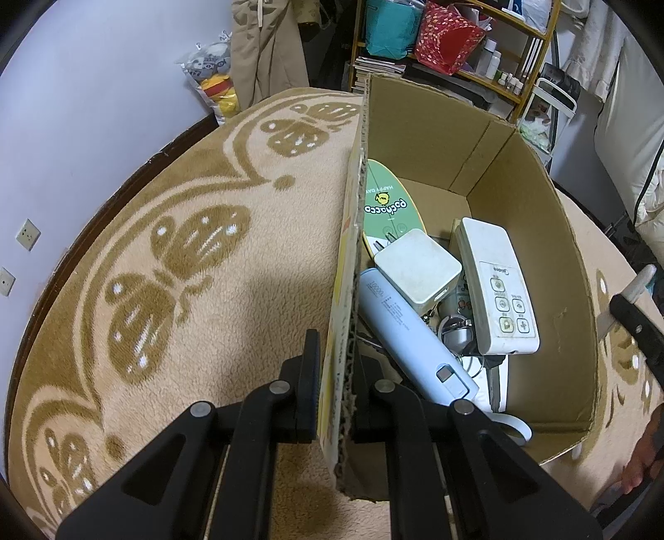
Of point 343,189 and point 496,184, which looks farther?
point 343,189

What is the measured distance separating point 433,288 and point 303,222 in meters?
0.130

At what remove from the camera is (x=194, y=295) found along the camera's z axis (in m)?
0.191

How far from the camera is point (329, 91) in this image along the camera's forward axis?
1.342ft

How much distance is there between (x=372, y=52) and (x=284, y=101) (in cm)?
61.9

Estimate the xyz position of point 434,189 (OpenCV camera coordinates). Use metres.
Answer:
(0.112, -0.086, 0.245)

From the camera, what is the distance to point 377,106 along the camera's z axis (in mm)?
175

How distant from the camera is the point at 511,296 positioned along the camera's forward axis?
139 mm

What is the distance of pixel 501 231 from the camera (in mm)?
175

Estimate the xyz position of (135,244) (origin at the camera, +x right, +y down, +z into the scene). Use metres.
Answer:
(-0.202, -0.028, 0.213)

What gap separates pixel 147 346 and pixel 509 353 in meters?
0.264

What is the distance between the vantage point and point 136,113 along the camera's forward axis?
612 millimetres

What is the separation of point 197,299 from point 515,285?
0.797 feet

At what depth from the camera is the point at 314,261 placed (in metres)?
0.211

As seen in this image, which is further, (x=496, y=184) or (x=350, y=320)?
(x=496, y=184)

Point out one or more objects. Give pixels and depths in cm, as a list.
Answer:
- light blue power bank (411, 337): 14.0 cm
- white charger (419, 270): 16.2 cm
- white air-conditioner remote (498, 291): 14.0 cm
- green board (388, 204): 21.2 cm

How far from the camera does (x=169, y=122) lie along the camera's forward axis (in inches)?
30.73

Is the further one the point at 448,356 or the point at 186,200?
the point at 186,200
